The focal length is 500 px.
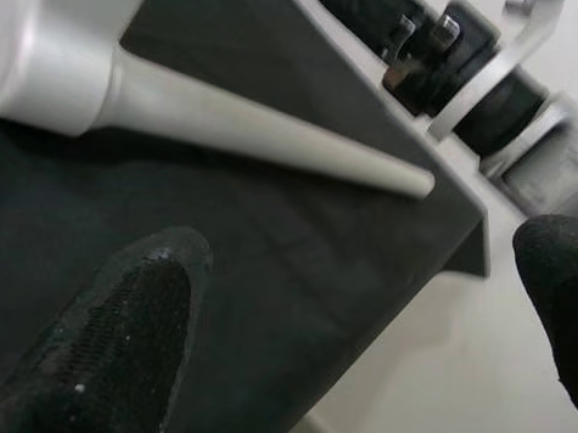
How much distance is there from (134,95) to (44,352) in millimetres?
193

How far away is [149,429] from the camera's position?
7.5 cm

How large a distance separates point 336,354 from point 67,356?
0.901 feet

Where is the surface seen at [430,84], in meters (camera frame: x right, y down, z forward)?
(0.068, -0.064, 0.232)

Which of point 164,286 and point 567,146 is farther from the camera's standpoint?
point 567,146

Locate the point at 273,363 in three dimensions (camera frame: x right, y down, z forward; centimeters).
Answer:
(-0.9, 8.4, 28.9)

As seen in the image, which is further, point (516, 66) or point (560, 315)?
point (516, 66)

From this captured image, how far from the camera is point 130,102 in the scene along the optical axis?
0.787 feet

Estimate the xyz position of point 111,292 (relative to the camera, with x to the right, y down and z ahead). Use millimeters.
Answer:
(-26, 11, 76)

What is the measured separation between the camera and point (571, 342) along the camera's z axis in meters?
0.08

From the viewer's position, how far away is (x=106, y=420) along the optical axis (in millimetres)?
64

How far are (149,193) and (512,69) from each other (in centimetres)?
20.2

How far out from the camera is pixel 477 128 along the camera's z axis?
0.737 ft

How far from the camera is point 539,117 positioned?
214 mm

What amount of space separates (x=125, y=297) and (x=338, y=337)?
275 millimetres

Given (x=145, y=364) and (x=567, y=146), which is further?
(x=567, y=146)

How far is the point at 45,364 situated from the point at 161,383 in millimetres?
19

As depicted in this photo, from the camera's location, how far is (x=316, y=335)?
1.062 ft

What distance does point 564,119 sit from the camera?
21.0 cm

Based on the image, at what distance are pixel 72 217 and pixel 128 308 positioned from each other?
0.19 meters

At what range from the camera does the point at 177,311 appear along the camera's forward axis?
0.08 m
